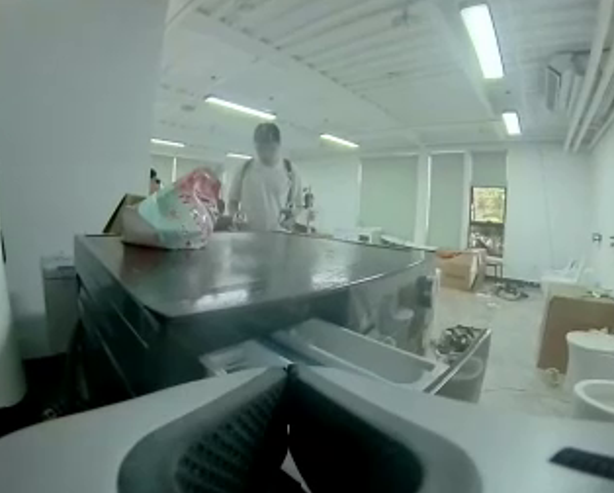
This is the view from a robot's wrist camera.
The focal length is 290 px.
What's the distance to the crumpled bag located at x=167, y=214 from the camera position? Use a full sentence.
The crumpled bag located at x=167, y=214 appears at a camera distance of 0.49 m.
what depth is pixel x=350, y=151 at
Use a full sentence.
The camera is separated from pixel x=350, y=151 by 4.98 m.
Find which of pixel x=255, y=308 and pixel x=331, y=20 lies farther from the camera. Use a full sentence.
Checking pixel x=255, y=308 against pixel x=331, y=20, the farther from the camera turns out to be pixel x=331, y=20.
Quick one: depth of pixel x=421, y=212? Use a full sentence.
Pixel x=421, y=212 is at a depth of 4.60 m.
